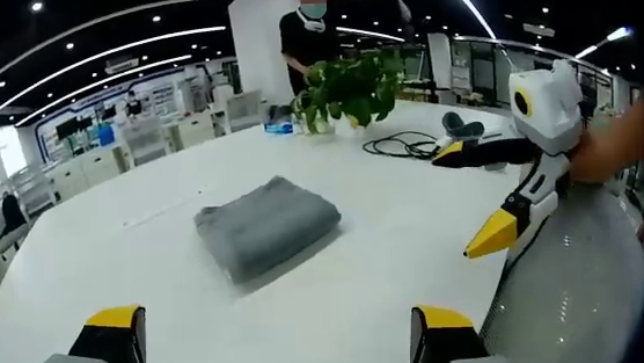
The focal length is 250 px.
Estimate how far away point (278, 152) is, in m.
0.781
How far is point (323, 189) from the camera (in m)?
0.501
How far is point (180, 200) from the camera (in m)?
0.561
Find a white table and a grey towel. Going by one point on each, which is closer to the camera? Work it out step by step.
White table: at (158, 299), depth ≈ 27.9 cm
Grey towel: at (266, 225), depth ≈ 34.8 cm
Compare the depths: 27.9 < 34.8
Closer to the camera: white table
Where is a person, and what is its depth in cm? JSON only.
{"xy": [306, 33], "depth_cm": 146.7}
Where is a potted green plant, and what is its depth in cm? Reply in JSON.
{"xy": [345, 91], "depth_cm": 69.1}
